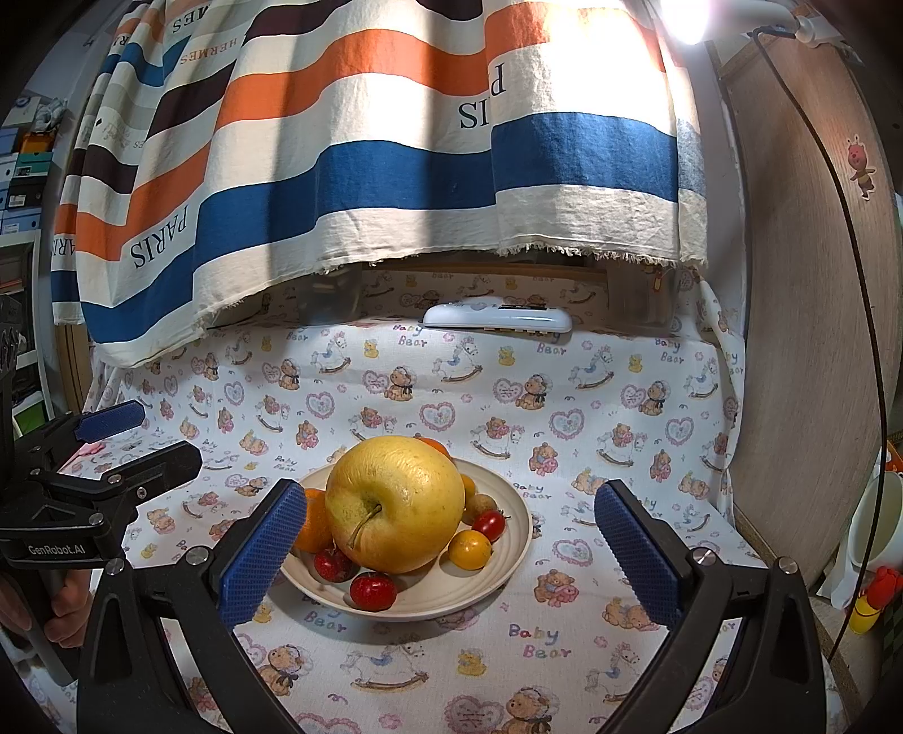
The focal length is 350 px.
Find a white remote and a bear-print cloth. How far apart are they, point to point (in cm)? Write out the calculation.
White remote: pixel (490, 311), depth ≈ 31.6 cm
Bear-print cloth: pixel (271, 401), depth ≈ 37.6 cm
Difference across the image ≈ 26.8 cm
Depth difference = 37.6 - 31.6 = 6.0 cm
Total distance = √(difference across the image² + depth difference²) = √(26.8² + 6.0²) = 27.5 cm
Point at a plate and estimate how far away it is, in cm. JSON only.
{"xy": [437, 589], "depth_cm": 19.6}
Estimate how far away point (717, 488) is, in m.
0.290
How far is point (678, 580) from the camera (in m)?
0.053
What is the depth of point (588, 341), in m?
0.312
